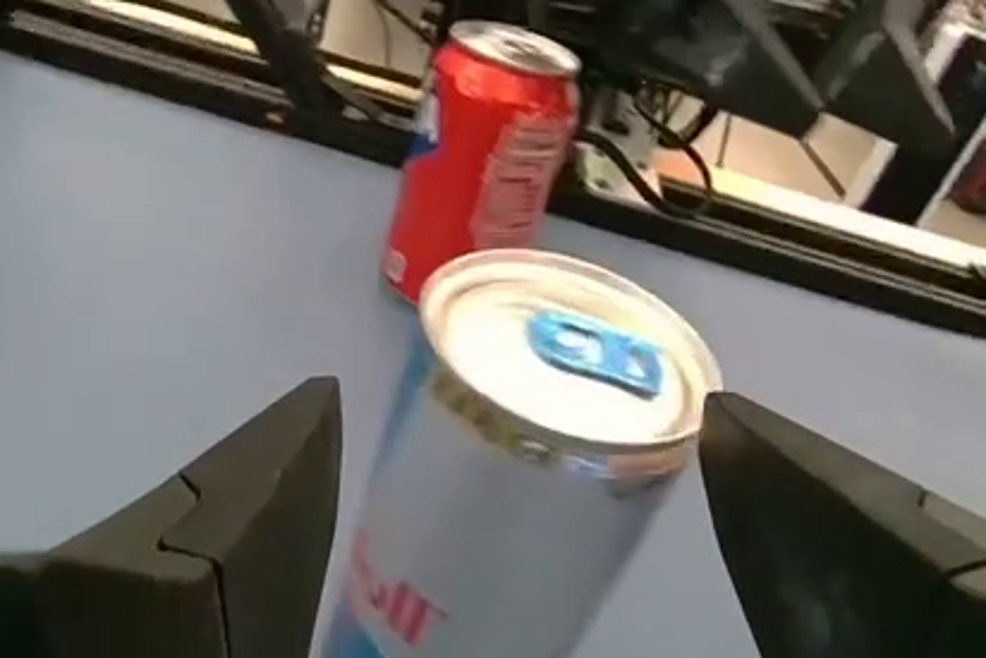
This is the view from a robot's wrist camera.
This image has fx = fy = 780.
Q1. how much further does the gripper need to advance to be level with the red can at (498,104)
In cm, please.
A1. Approximately 21.2 cm.

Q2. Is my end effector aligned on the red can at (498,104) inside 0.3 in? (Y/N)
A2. N.

